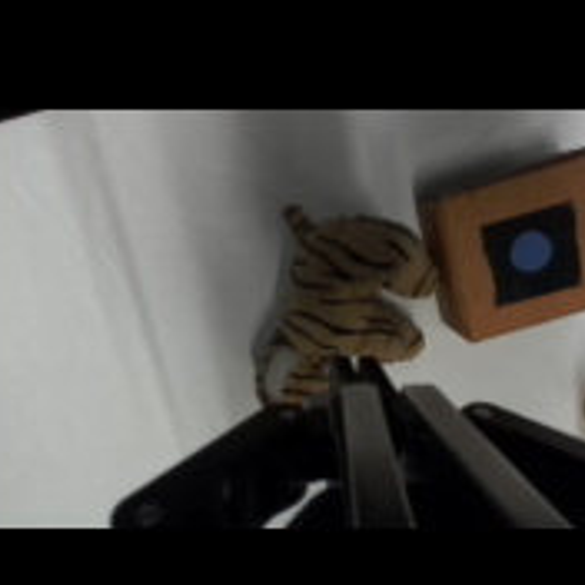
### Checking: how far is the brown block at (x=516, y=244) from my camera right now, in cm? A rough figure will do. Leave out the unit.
24

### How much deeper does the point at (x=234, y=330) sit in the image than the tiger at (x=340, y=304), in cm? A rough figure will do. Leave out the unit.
6

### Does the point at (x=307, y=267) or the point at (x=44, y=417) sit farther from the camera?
point at (x=44, y=417)

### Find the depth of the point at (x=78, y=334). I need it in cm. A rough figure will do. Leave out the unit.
27

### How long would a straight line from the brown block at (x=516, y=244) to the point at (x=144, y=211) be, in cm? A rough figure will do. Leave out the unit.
23

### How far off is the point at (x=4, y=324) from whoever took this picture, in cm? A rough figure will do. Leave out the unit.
27

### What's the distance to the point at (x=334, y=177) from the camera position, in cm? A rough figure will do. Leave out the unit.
26

